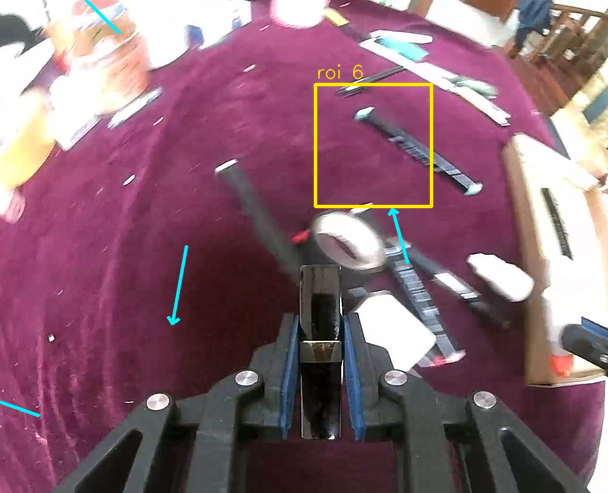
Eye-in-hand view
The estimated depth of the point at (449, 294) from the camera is 23.0 centimeters.
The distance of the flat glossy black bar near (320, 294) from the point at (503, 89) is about 55.9 centimeters.
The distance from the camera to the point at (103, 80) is 20.6 centimeters.
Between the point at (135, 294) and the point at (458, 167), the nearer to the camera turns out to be the point at (135, 294).
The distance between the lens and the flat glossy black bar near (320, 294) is 11.7 centimeters.
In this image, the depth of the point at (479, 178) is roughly 29.1 centimeters.
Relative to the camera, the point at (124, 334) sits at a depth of 18.1 centimeters.
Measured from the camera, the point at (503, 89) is 40.0 centimeters away.
